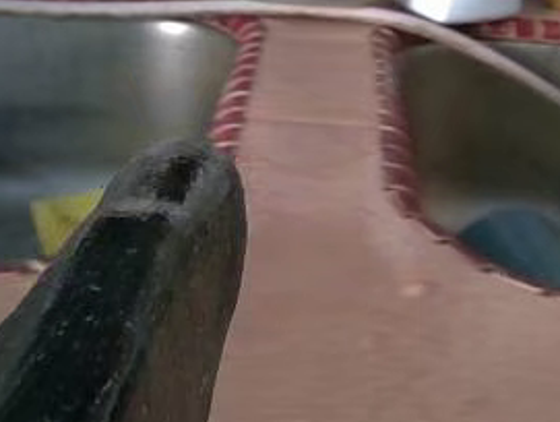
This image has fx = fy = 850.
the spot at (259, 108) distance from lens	16.0 in.
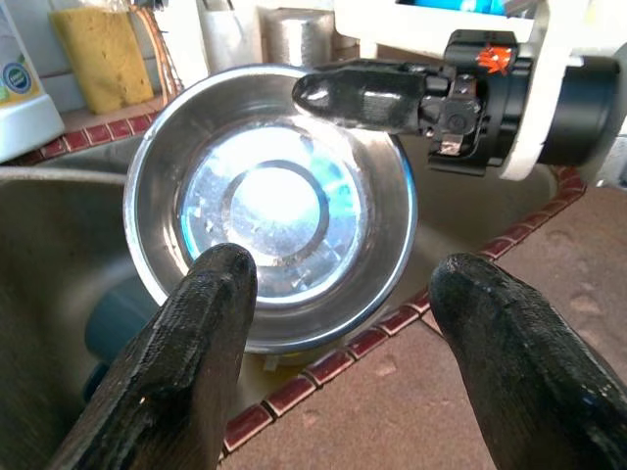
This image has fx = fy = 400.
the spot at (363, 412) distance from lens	5.7 in.
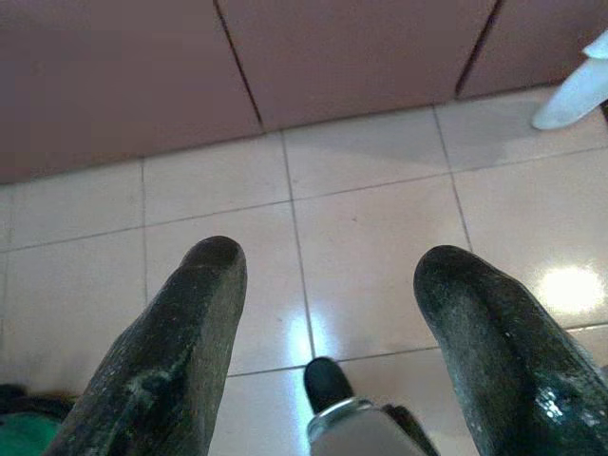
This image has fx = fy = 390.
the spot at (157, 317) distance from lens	2.6 in.
